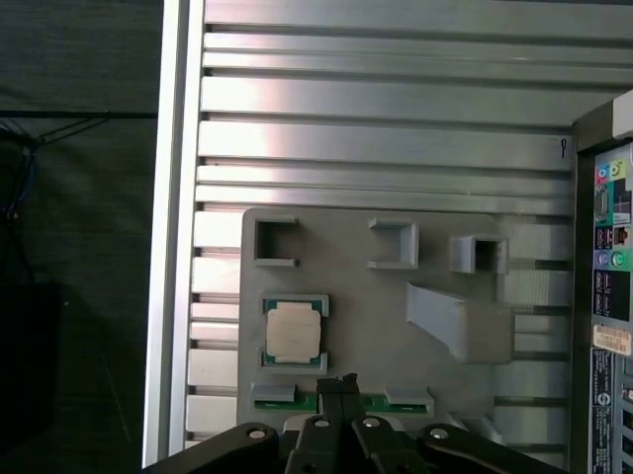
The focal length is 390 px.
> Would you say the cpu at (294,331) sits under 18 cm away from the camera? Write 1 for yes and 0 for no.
0
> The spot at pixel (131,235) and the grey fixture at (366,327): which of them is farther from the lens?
spot at pixel (131,235)
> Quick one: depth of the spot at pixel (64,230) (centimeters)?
120.7
